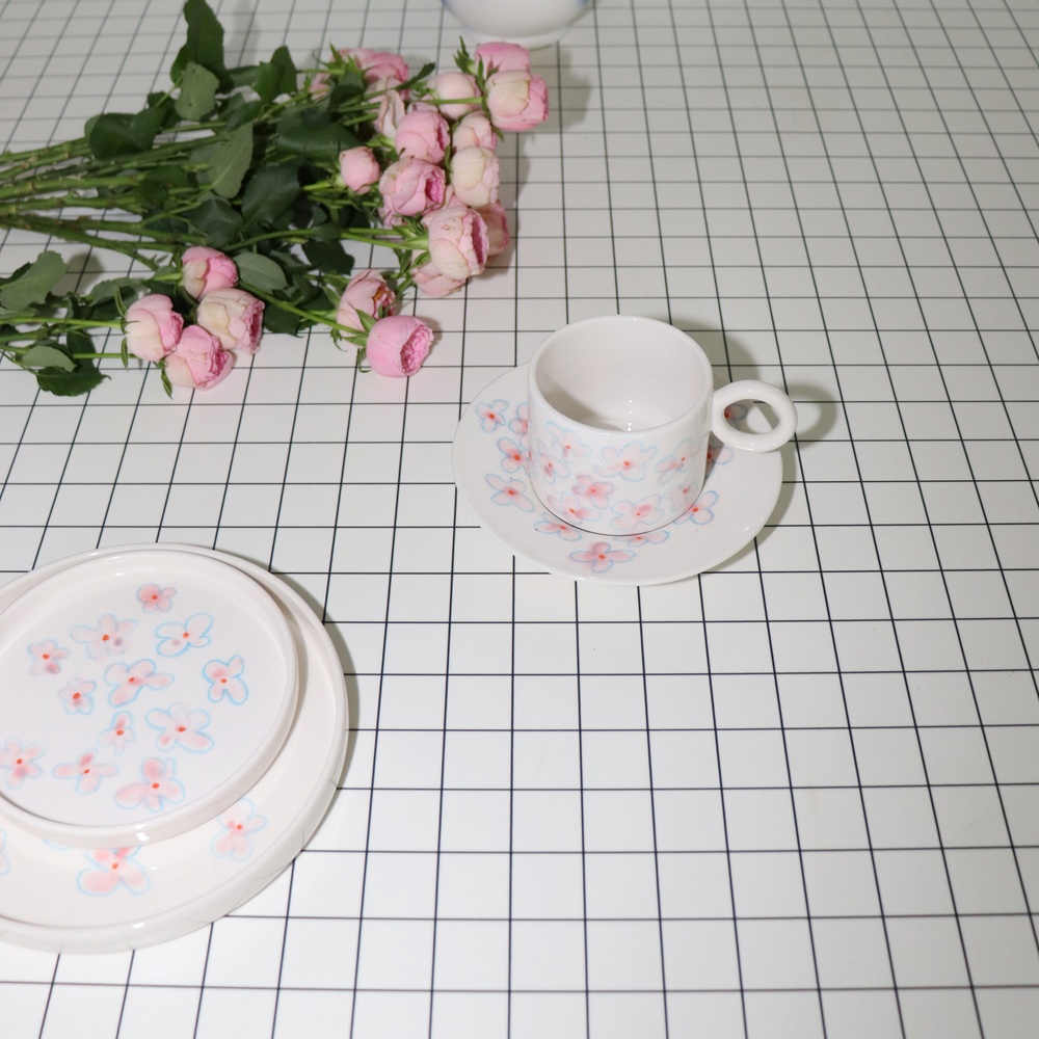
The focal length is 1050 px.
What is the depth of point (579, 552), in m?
0.678
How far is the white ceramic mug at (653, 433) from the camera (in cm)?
67.1
